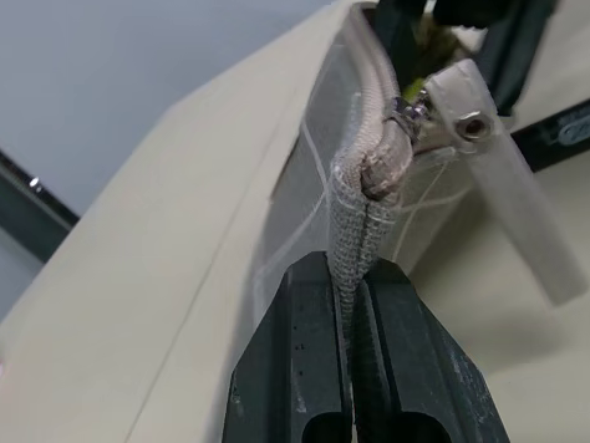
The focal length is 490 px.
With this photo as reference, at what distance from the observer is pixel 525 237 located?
0.405 feet

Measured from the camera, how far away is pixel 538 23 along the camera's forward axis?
163 mm

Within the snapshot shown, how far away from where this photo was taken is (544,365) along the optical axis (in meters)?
0.141

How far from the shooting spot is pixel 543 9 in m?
0.161

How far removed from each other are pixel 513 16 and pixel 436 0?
0.030m

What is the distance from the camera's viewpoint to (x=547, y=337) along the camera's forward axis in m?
0.145

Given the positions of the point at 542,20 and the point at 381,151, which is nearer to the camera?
the point at 381,151

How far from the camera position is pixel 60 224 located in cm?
90.0

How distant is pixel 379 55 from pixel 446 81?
0.078 ft

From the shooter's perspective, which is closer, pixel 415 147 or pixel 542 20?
pixel 415 147

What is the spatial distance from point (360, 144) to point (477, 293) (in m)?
0.115

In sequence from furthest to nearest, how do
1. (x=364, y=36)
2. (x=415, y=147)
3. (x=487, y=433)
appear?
1. (x=364, y=36)
2. (x=415, y=147)
3. (x=487, y=433)

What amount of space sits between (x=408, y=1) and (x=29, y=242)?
91.0cm

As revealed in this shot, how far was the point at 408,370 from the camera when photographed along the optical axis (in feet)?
0.210

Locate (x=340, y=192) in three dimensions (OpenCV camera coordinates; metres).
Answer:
(0.007, -0.005, 0.078)

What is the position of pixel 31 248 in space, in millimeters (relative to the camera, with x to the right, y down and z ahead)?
(-487, 50, 908)

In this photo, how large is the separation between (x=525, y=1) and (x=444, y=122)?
9.7 cm

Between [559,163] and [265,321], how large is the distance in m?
0.175

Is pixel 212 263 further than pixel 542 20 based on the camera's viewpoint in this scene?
Yes

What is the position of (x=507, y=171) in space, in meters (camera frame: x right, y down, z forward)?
(0.047, -0.011, 0.110)

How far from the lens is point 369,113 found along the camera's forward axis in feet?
0.290

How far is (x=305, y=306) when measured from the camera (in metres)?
0.073

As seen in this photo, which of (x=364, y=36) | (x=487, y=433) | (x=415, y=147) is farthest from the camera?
(x=364, y=36)
